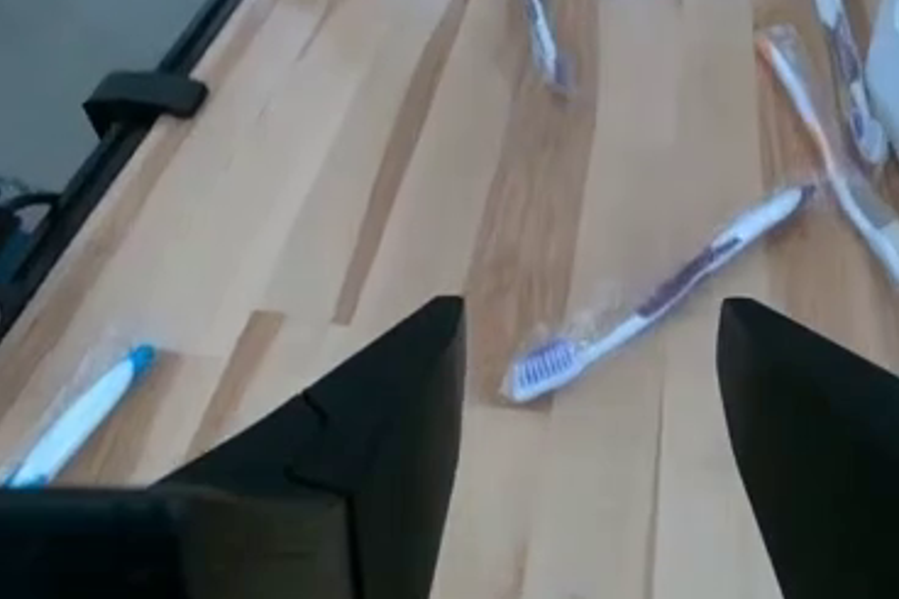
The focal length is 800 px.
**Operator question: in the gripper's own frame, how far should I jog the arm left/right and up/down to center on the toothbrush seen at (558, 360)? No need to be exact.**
5 mm right, 124 mm down

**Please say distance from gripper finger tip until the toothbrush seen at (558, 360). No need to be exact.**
224 mm

